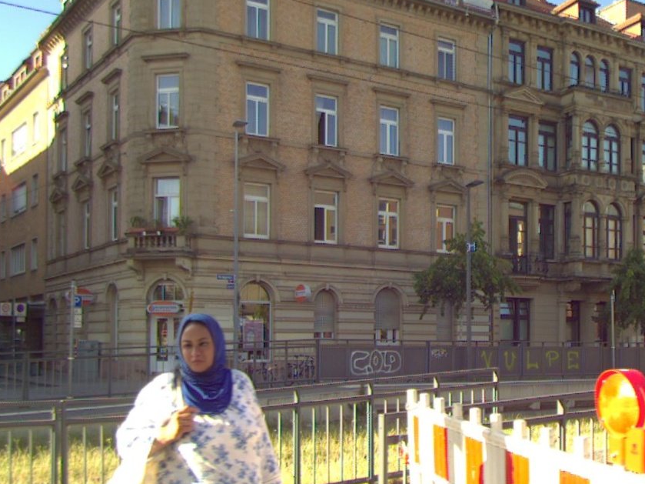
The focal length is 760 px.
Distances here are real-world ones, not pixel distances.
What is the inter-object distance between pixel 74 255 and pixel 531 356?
2312 centimetres

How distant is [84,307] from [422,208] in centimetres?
1562

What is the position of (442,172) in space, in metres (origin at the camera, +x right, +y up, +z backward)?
(5.38, 2.96, -33.95)

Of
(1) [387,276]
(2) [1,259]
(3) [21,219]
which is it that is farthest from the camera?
(2) [1,259]

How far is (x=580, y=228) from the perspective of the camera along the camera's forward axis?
3620 cm

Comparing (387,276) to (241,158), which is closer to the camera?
(241,158)

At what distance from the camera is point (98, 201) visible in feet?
108

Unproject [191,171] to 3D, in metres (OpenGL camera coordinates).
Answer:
(-4.84, 2.45, -29.32)

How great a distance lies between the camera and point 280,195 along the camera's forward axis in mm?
30660

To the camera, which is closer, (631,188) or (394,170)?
(394,170)

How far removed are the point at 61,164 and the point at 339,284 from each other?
15.9 meters

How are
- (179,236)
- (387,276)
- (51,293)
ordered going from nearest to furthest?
(179,236) < (387,276) < (51,293)

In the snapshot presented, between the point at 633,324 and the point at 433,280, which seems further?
the point at 633,324

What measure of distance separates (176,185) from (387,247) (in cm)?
905

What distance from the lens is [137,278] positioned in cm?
2941

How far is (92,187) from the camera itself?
33.6m

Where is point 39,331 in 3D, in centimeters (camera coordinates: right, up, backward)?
(-1495, -462, -4156)

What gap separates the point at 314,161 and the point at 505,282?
29.7ft

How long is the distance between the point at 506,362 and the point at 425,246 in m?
14.9

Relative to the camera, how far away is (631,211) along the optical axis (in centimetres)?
3889

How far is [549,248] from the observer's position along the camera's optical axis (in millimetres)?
36546

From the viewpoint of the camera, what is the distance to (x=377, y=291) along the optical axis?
32.5m

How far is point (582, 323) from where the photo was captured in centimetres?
3670
